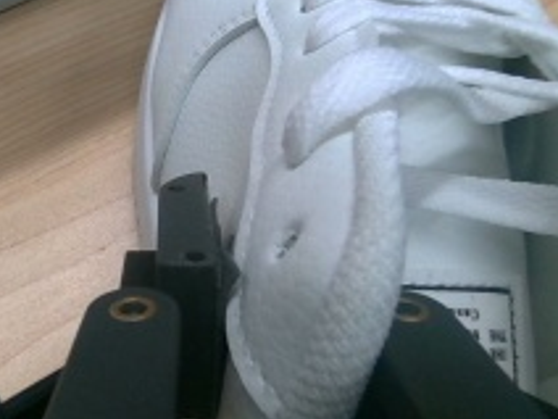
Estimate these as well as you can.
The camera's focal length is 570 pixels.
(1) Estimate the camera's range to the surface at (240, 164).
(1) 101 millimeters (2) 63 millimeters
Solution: 1
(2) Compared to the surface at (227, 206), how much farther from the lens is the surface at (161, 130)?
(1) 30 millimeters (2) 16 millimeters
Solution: 1
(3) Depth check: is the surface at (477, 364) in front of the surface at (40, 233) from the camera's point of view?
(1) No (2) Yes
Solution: 2
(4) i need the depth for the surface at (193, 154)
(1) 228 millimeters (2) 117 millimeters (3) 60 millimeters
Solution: 2
